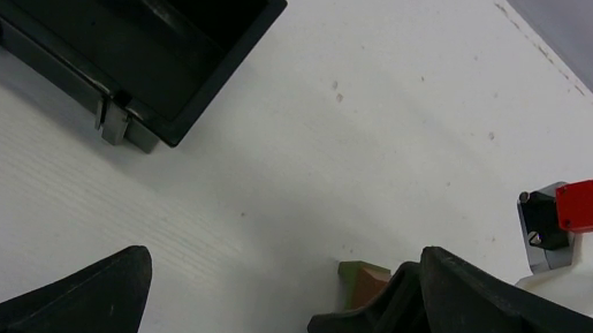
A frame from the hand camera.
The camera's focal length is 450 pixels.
teleop check: sideways distance from claw to the black square tray near (137, 29)? Reply in plain English.

From here, 106 millimetres left.

How far should the end effector advance along its axis to be level with the black square tray near (137, 29)? Reply in plain English.

215 millimetres.

